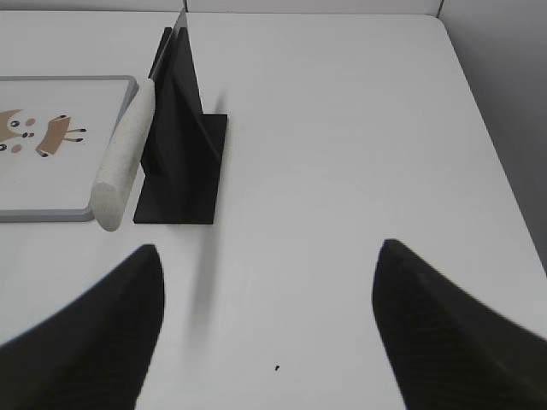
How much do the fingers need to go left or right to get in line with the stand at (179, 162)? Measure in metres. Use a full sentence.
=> To be in line with the stand at (179, 162), the fingertips should slide 0.080 m to the left.
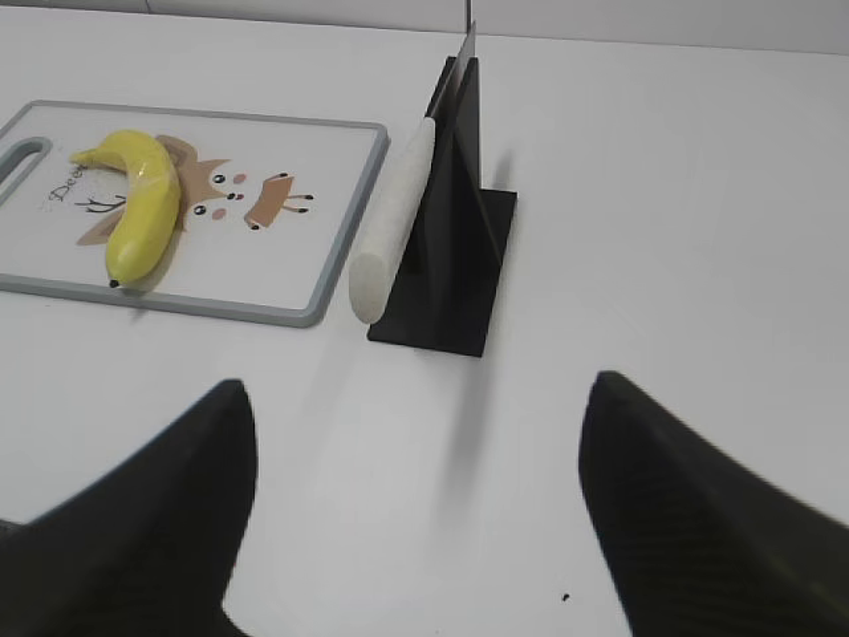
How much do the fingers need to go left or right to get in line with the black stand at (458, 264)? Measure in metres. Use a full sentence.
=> To be in line with the black stand at (458, 264), the fingertips should slide 0.031 m to the right.
